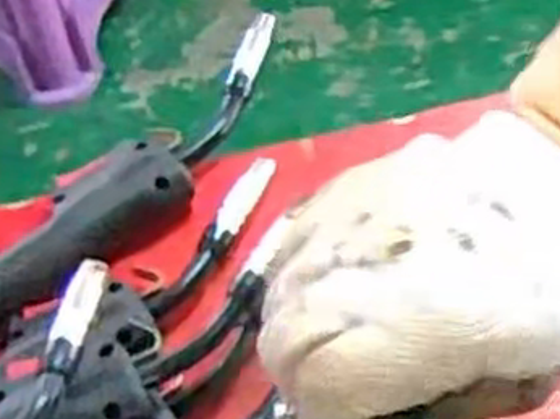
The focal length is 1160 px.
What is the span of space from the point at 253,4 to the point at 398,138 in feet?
3.553

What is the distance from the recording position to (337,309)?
1.209 feet

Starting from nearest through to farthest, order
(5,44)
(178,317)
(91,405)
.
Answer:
(91,405) → (178,317) → (5,44)

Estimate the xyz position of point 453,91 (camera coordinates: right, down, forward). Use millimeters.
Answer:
(245, -166, 1615)

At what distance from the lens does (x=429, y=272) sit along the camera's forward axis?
1.191 feet

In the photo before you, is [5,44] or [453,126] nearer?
[453,126]

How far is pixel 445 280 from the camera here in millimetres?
363

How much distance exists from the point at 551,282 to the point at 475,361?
0.038 metres

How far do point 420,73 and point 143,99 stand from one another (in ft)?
1.284

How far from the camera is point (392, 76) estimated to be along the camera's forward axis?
1.638 m

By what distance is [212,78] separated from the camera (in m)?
1.645

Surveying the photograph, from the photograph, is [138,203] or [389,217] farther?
[138,203]

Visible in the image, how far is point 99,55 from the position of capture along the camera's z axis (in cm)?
165.3

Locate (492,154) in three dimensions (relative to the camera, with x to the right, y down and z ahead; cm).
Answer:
(7.2, -1.9, 39.0)

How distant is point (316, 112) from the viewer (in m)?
1.603

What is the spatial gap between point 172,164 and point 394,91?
3.345 ft

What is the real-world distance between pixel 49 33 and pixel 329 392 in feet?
4.342

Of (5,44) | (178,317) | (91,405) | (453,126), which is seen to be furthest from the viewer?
(5,44)

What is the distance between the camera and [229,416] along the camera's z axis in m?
0.566

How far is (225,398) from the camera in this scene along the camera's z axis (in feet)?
1.878

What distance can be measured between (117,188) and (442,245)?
0.964 ft

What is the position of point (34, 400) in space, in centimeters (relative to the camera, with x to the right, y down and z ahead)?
(-11.0, 8.6, 53.6)
